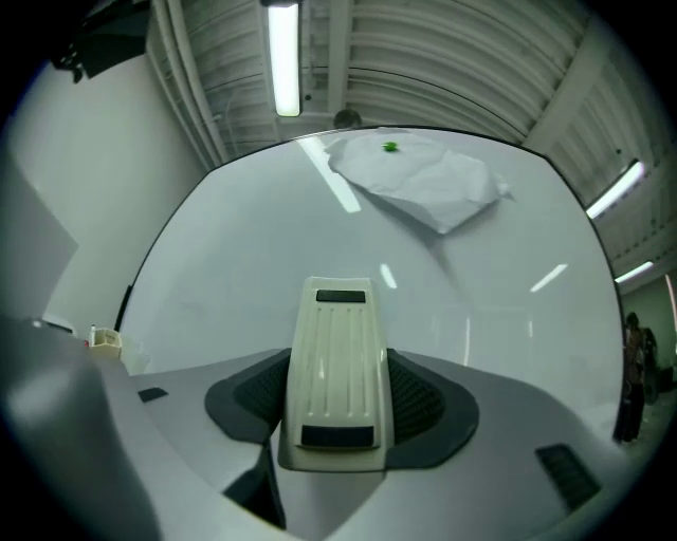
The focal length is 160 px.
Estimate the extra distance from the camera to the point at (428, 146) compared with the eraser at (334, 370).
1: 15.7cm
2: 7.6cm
1
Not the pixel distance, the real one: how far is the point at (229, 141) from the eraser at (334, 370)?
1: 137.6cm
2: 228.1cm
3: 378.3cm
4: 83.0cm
2
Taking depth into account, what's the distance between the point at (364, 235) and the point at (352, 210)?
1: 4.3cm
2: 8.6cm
1
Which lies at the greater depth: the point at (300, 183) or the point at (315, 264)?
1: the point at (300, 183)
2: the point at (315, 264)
1
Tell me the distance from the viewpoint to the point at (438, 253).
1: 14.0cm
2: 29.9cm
1
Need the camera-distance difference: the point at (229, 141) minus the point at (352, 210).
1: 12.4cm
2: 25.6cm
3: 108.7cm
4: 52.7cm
3
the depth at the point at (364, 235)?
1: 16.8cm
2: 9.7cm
1
